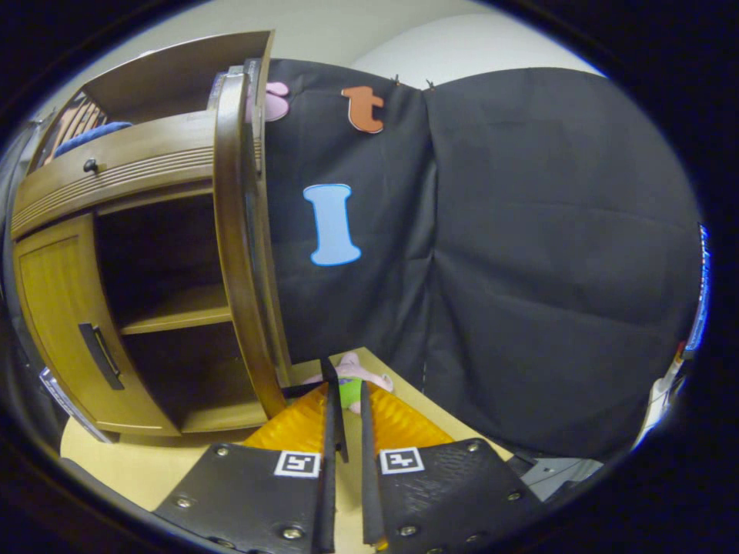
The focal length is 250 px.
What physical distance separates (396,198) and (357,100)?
0.51m

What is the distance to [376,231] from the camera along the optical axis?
874mm

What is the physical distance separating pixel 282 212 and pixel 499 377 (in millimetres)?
1005

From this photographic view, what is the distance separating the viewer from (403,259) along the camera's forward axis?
965 mm

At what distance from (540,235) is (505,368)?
0.53m

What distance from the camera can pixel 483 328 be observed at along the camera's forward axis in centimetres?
82.9

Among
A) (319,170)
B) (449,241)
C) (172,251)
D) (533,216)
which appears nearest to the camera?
(172,251)

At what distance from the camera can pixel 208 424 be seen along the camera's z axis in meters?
0.32

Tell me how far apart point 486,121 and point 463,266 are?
64.3 cm

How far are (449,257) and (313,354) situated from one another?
672 millimetres

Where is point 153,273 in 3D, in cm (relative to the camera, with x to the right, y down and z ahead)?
(-51.2, -1.4, 42.3)

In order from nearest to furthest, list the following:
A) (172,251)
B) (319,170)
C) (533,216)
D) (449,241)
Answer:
(172,251)
(533,216)
(319,170)
(449,241)

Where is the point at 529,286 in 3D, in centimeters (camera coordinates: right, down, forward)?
(50.8, 3.0, 66.3)

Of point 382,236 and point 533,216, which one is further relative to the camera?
point 382,236

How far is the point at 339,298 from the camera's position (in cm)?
86.5

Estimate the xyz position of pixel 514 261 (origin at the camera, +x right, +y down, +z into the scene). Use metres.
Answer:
(0.472, -0.060, 0.701)

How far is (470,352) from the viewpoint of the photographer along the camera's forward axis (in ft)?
2.91

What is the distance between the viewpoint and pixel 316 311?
0.83 m

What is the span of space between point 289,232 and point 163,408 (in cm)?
65.1

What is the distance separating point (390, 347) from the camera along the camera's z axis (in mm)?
1021

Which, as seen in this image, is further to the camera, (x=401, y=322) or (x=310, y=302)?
(x=401, y=322)

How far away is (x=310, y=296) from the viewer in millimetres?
812

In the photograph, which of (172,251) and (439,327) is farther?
(439,327)
